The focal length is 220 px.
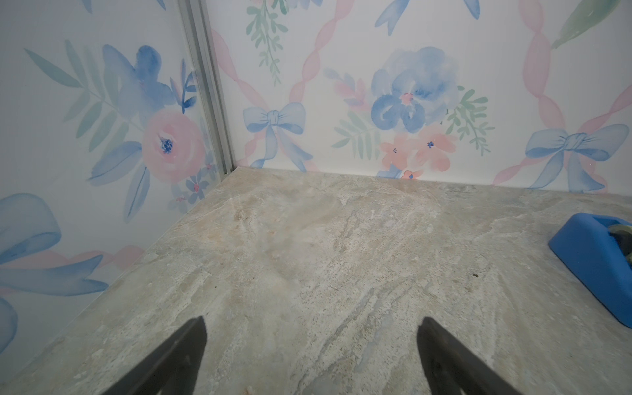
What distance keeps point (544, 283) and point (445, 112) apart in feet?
0.961

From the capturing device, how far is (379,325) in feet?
0.695

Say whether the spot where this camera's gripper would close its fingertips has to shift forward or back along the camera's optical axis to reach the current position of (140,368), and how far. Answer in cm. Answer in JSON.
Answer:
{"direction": "back", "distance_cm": 3.0}

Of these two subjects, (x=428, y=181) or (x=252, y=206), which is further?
(x=428, y=181)

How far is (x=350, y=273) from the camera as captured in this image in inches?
10.33

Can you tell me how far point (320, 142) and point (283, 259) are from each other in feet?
0.909

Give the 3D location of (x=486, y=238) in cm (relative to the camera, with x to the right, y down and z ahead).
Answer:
(24.1, 4.9, 30.5)

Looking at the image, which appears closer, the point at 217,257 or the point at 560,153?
the point at 217,257

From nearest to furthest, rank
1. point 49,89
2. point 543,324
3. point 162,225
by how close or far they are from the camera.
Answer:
point 543,324, point 49,89, point 162,225

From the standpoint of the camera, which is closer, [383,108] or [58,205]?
[58,205]

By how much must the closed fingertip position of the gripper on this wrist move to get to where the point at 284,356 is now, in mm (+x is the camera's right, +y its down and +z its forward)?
(-24, 76, 96)

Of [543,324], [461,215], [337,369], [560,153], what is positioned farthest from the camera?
[560,153]

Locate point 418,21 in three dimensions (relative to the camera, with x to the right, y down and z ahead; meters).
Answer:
(0.173, -0.272, 0.358)

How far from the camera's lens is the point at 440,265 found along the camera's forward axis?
0.270 m

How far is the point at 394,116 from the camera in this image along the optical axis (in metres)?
0.430

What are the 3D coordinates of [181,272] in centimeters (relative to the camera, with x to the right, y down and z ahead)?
(-15.7, 8.1, 26.6)

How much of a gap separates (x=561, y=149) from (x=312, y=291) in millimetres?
528

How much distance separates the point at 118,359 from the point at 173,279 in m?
0.081

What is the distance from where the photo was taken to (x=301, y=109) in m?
0.451

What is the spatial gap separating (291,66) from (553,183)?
557 mm

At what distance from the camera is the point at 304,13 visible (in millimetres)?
375

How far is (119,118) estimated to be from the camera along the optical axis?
30.1 cm

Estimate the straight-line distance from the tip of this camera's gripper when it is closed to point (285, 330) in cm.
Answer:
13.3

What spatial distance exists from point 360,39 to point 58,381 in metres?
0.532

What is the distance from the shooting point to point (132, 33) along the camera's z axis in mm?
311

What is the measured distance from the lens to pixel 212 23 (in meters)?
0.404

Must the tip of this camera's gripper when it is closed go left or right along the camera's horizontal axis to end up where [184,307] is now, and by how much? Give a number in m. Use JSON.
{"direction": "left", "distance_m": 0.133}
